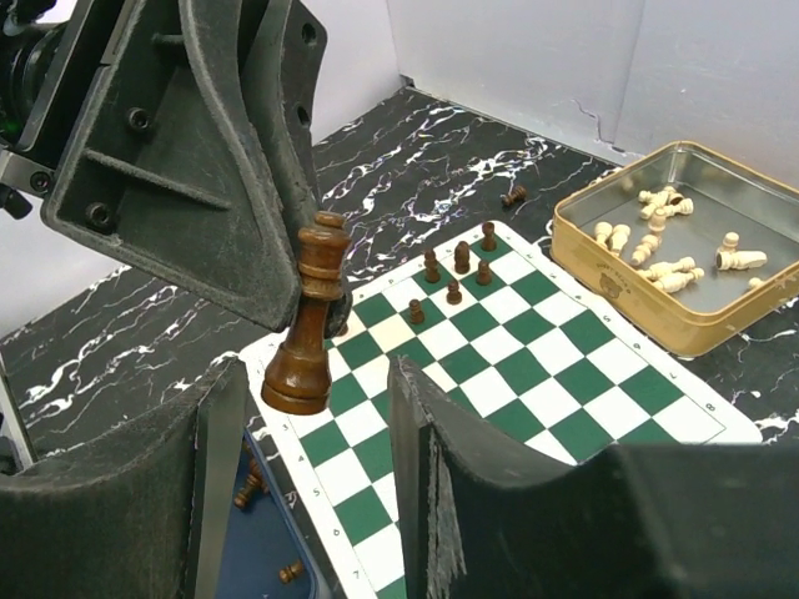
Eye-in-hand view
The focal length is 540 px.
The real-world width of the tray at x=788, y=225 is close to 19.6 cm.
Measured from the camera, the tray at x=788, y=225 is 51.0 cm away.
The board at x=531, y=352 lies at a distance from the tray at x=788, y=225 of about 27.9 cm.
